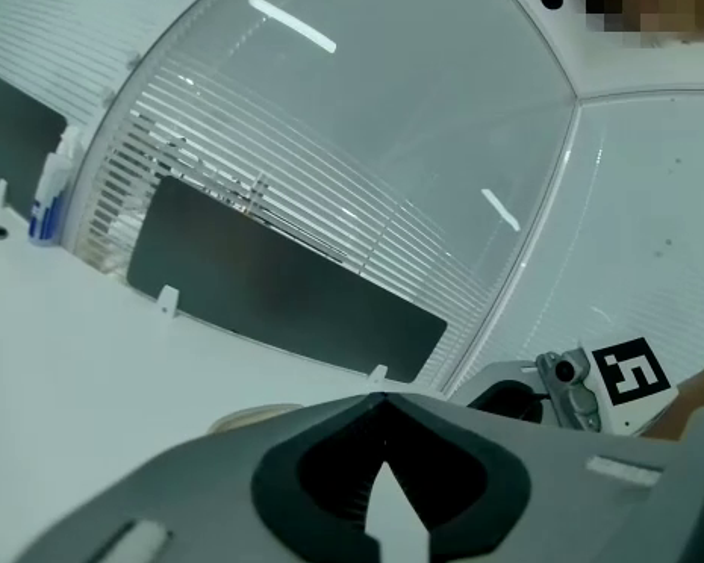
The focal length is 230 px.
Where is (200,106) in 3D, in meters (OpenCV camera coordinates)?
(-0.311, -0.342, 0.353)

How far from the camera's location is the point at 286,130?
0.425 m

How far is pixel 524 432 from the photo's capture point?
0.054 metres

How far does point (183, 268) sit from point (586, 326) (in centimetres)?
102.4

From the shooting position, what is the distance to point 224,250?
42.0 cm

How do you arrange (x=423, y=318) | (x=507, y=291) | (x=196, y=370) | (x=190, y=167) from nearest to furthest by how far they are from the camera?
(x=196, y=370) → (x=190, y=167) → (x=423, y=318) → (x=507, y=291)

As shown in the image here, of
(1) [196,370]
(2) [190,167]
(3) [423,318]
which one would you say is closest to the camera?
(1) [196,370]

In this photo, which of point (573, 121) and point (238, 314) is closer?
point (238, 314)

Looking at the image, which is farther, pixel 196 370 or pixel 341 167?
pixel 341 167

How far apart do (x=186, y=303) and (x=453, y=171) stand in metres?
0.726

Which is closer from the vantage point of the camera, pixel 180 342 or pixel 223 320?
pixel 180 342

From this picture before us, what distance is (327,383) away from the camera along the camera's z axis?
1.638 feet

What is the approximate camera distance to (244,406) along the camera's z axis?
324mm

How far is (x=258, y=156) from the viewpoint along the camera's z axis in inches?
16.74

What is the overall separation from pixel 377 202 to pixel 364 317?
0.283 m

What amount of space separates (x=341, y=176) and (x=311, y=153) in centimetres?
8.2

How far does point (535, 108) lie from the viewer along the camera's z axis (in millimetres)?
577

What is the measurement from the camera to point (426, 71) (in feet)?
1.492

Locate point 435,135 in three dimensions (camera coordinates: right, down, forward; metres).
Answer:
(0.212, -0.392, 0.520)

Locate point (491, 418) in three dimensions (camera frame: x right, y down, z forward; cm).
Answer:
(4.8, 5.0, 6.5)

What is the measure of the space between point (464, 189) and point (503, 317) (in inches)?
18.98

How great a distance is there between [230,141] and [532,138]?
37.98 inches

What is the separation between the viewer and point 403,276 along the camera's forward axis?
616 mm
